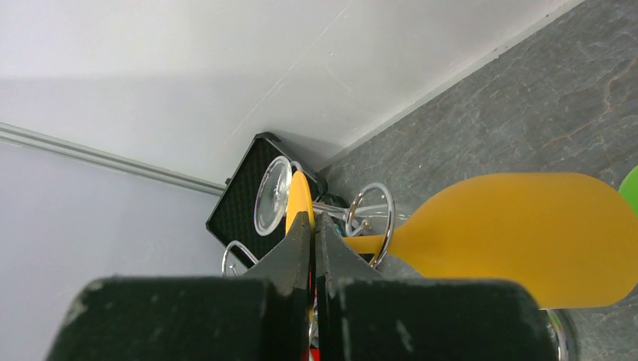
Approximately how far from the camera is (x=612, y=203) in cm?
17.0

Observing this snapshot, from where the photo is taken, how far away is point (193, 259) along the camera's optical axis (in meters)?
0.905

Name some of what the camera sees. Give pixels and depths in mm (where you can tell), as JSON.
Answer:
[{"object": "yellow spatula", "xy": [512, 237], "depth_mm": 164}, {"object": "curled hook", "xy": [369, 219]}]

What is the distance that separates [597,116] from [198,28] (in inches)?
22.63

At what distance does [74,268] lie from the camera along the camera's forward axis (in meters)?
0.733

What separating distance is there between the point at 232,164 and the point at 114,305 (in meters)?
0.897

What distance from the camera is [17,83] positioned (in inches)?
24.55

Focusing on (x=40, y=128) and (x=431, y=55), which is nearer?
(x=431, y=55)

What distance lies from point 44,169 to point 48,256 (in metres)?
0.207

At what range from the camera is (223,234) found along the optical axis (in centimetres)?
87.1

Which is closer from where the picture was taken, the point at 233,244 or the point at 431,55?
the point at 431,55

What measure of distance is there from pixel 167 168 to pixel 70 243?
286 mm

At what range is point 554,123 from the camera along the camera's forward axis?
0.426 m

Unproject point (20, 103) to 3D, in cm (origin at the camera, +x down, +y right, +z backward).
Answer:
(-16.3, -62.0, -67.4)

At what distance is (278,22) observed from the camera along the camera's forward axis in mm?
515

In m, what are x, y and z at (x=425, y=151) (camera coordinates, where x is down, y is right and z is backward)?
(-0.055, 0.197, -0.592)

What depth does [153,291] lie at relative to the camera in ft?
0.110

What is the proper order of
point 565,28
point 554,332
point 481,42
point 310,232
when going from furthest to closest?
point 481,42, point 565,28, point 554,332, point 310,232
